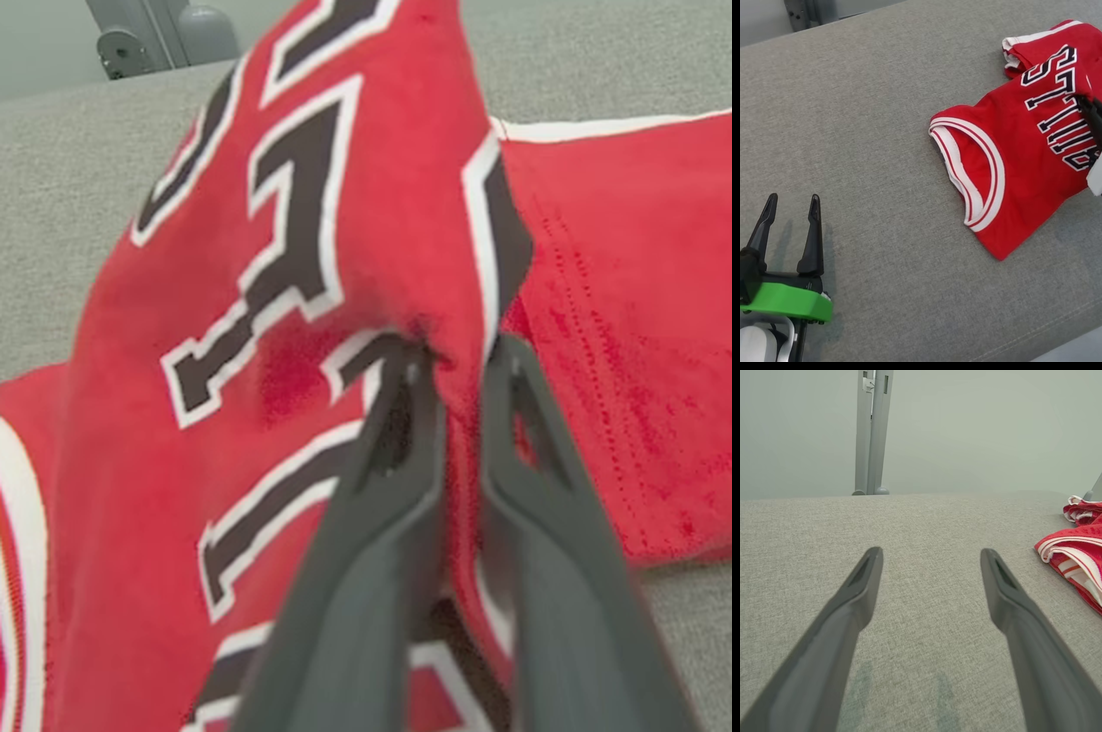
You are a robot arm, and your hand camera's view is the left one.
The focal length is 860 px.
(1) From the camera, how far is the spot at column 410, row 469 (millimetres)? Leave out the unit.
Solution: 82
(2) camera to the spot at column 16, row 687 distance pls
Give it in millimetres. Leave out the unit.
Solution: 189
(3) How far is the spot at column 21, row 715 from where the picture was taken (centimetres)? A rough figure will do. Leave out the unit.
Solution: 19
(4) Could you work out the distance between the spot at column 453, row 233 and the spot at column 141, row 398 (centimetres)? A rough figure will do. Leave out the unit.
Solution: 8
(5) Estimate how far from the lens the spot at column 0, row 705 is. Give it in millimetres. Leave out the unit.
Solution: 196
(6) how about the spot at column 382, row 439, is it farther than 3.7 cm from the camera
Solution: Yes
